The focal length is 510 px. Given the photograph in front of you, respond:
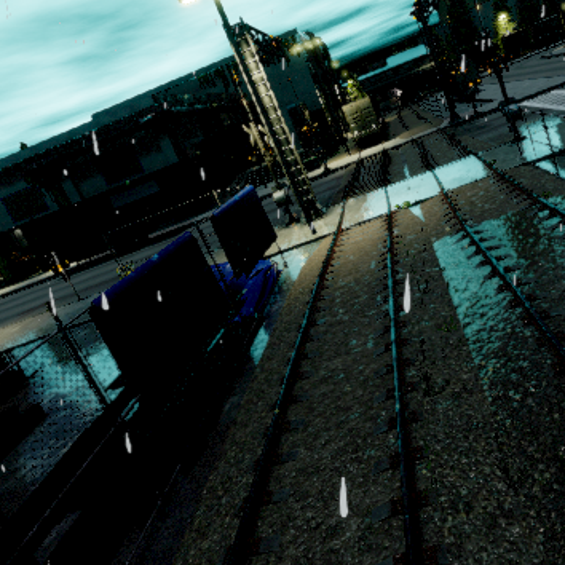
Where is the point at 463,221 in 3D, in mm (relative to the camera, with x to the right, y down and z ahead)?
(5049, -1712, 13555)

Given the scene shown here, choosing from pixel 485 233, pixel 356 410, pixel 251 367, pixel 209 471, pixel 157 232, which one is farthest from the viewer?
pixel 157 232

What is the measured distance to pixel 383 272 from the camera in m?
13.2

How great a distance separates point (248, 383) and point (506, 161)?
1402 cm

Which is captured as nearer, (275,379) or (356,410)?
(356,410)

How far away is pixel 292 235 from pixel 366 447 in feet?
52.0

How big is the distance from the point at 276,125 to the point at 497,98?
2812 cm

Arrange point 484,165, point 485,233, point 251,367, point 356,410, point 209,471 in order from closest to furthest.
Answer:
1. point 356,410
2. point 209,471
3. point 251,367
4. point 485,233
5. point 484,165

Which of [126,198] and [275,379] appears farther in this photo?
[126,198]

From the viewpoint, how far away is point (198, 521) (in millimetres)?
7543

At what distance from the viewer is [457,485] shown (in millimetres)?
5761

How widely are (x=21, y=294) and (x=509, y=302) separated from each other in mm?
44432

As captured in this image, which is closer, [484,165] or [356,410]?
[356,410]

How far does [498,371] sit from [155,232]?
142 feet

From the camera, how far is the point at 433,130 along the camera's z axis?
3780cm

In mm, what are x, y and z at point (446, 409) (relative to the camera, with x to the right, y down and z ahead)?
(2324, 1787, 7075)

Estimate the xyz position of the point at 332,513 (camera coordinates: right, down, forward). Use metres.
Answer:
(0.64, 2.76, 6.32)

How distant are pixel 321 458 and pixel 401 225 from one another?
10896 millimetres

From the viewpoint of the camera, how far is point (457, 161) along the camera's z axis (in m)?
22.7

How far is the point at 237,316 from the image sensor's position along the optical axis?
1501 centimetres

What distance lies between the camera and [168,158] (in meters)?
46.1

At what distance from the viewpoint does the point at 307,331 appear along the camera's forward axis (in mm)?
11574

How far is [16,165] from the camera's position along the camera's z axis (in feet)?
163
